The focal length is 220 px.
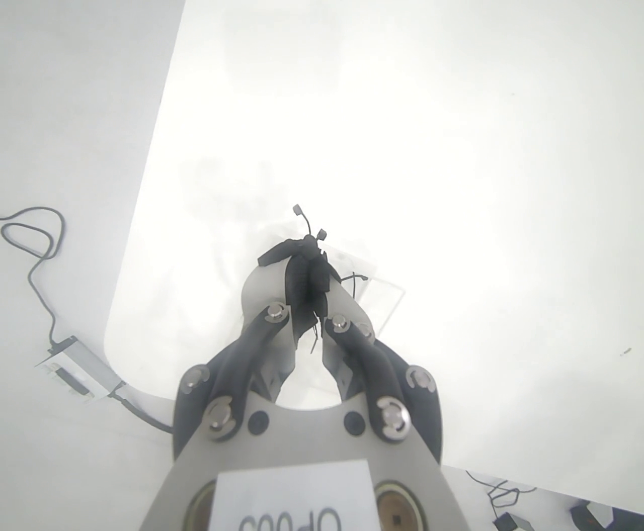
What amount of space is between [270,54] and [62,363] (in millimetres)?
1273

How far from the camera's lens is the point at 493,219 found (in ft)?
0.593

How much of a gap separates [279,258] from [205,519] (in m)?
0.094

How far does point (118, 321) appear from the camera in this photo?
180 millimetres

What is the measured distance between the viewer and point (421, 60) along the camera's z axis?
14.4cm

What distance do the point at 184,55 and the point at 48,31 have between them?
980mm

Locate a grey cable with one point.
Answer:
[35,250]

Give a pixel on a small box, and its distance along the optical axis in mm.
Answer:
(75, 370), 867 mm

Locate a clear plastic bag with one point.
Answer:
(379, 295)

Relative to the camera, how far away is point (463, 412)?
0.245m

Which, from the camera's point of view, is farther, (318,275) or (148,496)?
(148,496)

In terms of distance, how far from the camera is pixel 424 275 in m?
0.190

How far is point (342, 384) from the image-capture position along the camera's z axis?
0.288 feet

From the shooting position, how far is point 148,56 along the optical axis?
0.660 meters

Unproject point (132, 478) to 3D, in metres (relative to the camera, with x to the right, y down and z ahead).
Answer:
(-0.903, 1.094, 1.141)

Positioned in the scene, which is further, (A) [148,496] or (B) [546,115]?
(A) [148,496]

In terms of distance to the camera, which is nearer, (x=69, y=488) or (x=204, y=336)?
(x=204, y=336)

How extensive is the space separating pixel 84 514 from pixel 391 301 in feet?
6.799

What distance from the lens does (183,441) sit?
6.0 centimetres

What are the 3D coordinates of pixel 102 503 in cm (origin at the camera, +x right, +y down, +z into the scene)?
(-108.7, 126.0, 117.5)
